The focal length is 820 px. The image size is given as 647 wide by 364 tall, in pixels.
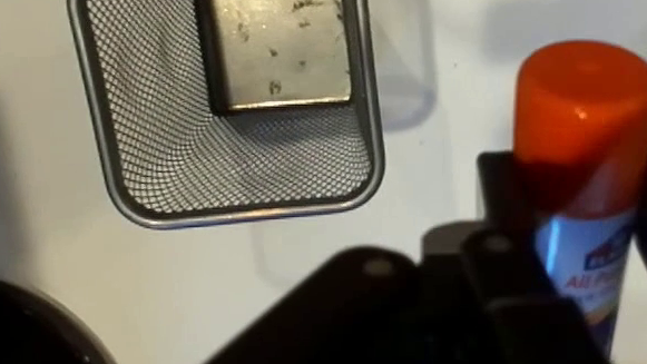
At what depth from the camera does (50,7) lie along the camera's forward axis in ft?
1.284

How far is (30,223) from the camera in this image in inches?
16.96

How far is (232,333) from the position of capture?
44.5 cm

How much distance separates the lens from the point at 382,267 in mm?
122

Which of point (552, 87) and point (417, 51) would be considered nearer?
point (552, 87)

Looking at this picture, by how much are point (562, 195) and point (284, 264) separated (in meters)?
0.288

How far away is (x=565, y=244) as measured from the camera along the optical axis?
158 mm

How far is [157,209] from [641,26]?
0.771 feet

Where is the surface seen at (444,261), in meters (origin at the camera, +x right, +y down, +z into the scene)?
(0.020, 0.013, 0.132)

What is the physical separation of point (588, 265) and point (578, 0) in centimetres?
24.3

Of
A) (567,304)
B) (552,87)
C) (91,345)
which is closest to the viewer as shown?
(567,304)

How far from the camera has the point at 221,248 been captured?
1.406 ft

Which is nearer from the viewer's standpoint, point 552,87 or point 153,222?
point 552,87

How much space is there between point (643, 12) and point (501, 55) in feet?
0.231

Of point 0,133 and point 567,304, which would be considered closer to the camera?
point 567,304

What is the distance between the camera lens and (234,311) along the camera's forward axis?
17.34 inches

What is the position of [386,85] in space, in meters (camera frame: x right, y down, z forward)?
(0.031, -0.047, 0.392)

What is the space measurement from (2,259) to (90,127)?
85mm

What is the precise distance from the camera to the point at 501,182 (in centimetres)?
15.2

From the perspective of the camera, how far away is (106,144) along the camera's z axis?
314 mm

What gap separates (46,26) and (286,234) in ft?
0.493

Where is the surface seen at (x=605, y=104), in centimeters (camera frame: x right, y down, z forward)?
(5.0, -1.4, 13.9)

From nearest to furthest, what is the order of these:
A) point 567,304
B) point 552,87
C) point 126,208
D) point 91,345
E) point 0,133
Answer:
point 567,304, point 552,87, point 126,208, point 0,133, point 91,345
